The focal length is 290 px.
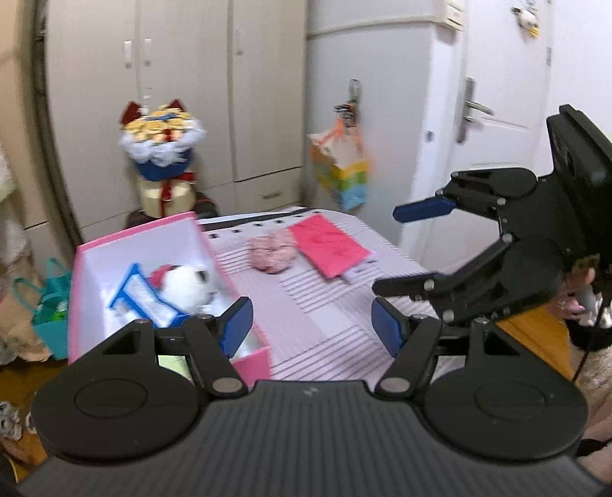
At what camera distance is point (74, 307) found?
0.253 meters

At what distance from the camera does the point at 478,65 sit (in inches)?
26.97

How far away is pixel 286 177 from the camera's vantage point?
136.2 centimetres

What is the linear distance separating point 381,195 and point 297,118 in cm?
56.4

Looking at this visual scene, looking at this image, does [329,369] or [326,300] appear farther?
[326,300]

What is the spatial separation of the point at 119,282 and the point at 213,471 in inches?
19.39

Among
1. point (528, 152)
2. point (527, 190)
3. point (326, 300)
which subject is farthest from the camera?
point (528, 152)

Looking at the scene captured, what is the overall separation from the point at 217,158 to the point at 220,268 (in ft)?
2.924

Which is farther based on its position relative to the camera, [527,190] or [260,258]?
[260,258]

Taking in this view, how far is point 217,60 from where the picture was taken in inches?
35.14

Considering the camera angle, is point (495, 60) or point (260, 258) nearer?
point (260, 258)

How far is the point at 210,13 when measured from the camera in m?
0.767

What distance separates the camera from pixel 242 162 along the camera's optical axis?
1.184 metres

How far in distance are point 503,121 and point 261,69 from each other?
1.006 metres

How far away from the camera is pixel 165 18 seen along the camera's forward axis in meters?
0.685

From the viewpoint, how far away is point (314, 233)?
1.840 feet

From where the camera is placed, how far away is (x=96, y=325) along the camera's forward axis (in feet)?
1.025

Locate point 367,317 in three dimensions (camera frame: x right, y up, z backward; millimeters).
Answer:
(91, -126, -427)

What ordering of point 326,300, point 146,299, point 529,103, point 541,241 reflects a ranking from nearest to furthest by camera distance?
point 541,241
point 146,299
point 326,300
point 529,103

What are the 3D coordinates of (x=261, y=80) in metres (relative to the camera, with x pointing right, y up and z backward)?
(-0.196, 0.640, -1.036)

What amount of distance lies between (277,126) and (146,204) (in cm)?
65.5

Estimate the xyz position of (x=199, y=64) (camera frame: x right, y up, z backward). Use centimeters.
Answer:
(-40.3, 63.8, -86.0)

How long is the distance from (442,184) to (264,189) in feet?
2.601
